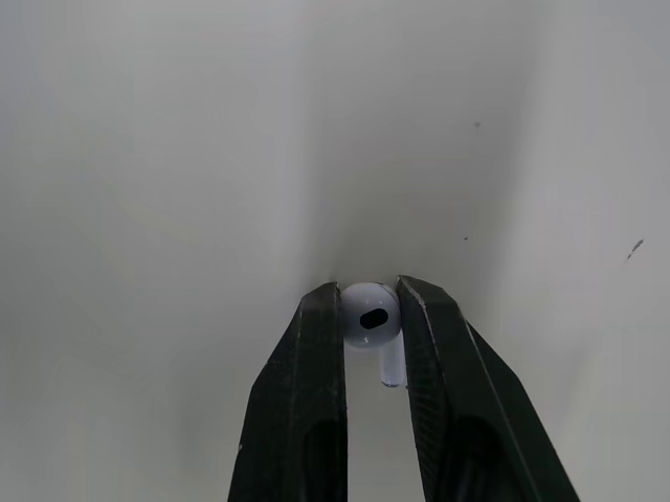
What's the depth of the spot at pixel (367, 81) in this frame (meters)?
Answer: 0.089 m.
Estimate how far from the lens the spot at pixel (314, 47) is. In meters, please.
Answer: 0.085 m.
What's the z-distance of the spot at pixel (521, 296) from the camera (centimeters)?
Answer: 11.1 cm.
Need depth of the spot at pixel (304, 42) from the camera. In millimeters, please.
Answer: 85 mm.
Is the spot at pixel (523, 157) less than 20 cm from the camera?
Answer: Yes.
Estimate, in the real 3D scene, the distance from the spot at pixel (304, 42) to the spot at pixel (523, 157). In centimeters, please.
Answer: 5.9 cm.
